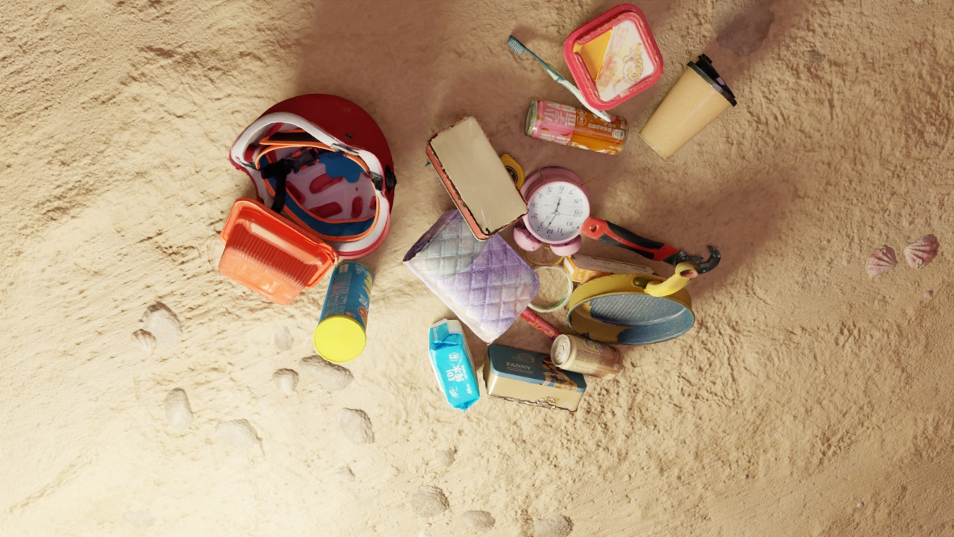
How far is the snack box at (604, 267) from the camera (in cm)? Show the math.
Edges: (567, 272), (649, 266)
Actual size across the line of sight: about 13.2 cm
Size in the image = sqrt((649 - 567)^2 + (272 - 266)^2) = 82 px
Focal length: about 680 px
Distance from the camera = focal length * actual size / size in the image = 680 * 13.2 / 82 = 109.5 cm
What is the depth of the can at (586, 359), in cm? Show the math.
Edges: (550, 348), (622, 365)
Actual size across the line of sight: about 12.4 cm
Size in the image = sqrt((622 - 550)^2 + (365 - 348)^2) = 74 px
Distance from the camera = focal length * actual size / size in the image = 680 * 12.4 / 74 = 113.9 cm
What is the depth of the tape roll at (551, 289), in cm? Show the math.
Edges: (549, 265), (549, 312)
Actual size across the line of sight: about 7.8 cm
Size in the image = 312 - 265 = 47 px
Distance from the camera = focal length * actual size / size in the image = 680 * 7.8 / 47 = 112.9 cm
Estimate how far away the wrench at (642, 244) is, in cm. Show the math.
Edges: (581, 228), (718, 263)
Actual size across the line of sight: about 22.7 cm
Size in the image = sqrt((718 - 581)^2 + (263 - 228)^2) = 141 px
Distance from the camera = focal length * actual size / size in the image = 680 * 22.7 / 141 = 109.5 cm
